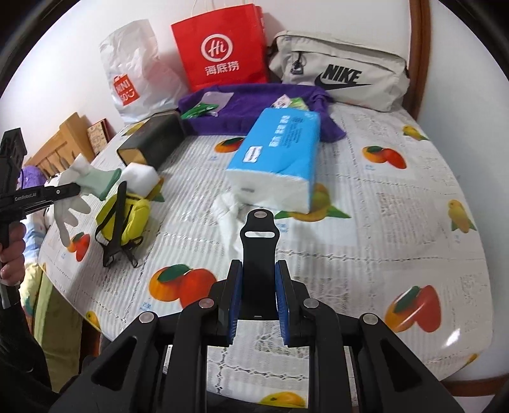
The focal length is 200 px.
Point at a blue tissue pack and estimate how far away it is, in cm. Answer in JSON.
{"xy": [271, 171], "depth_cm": 18.7}
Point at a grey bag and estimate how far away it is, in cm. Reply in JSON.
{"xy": [358, 75], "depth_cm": 32.7}
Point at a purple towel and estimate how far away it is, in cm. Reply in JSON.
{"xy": [250, 99], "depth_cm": 43.2}
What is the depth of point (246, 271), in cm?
11.7
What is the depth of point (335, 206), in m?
0.221
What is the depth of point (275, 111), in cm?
26.1
